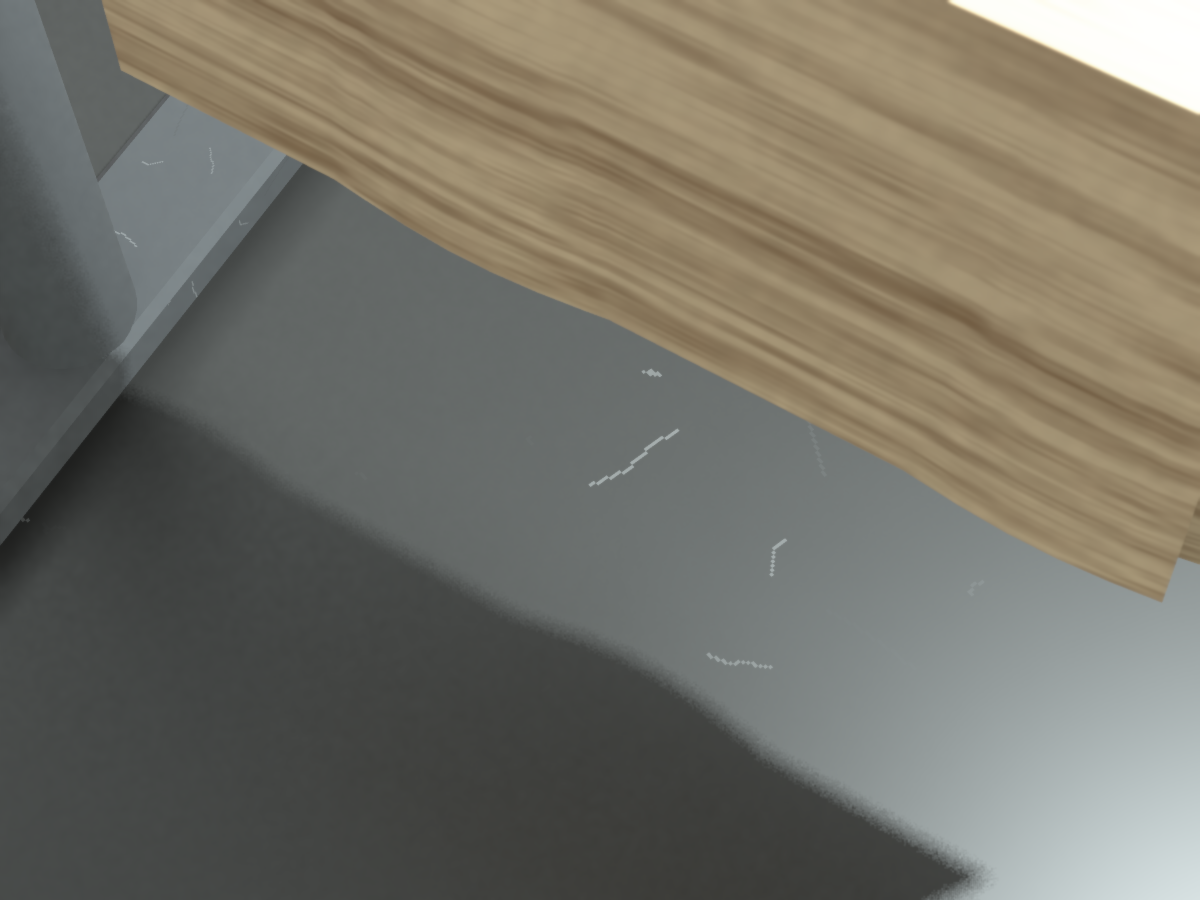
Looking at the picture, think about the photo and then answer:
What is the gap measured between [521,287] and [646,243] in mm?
203

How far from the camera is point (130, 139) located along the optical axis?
1.811ft

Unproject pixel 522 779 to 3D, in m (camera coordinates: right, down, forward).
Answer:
(-0.014, 0.060, 0.493)

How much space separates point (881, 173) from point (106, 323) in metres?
0.250

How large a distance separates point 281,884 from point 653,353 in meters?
0.128

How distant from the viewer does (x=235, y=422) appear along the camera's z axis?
0.532 m

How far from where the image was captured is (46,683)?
50.6cm

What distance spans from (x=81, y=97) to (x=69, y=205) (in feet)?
0.301

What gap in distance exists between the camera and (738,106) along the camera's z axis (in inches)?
12.13

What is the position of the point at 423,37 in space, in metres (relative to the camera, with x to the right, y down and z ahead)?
(-0.022, -0.050, 0.333)

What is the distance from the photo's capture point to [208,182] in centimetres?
54.5

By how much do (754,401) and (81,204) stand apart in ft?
0.441

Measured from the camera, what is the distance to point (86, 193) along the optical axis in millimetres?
490

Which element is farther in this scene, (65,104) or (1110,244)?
(65,104)

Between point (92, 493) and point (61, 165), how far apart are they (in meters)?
0.076

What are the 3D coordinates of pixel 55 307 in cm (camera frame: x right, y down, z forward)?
(-10.1, -2.6, 50.6)

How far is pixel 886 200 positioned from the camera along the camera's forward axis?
306mm

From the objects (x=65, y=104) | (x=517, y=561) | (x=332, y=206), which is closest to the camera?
(x=65, y=104)

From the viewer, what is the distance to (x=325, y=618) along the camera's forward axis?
51.0 centimetres

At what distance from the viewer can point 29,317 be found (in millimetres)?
509

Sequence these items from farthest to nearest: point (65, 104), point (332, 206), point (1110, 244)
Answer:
point (332, 206) → point (65, 104) → point (1110, 244)

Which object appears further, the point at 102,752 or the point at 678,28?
the point at 102,752

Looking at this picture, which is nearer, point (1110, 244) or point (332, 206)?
point (1110, 244)
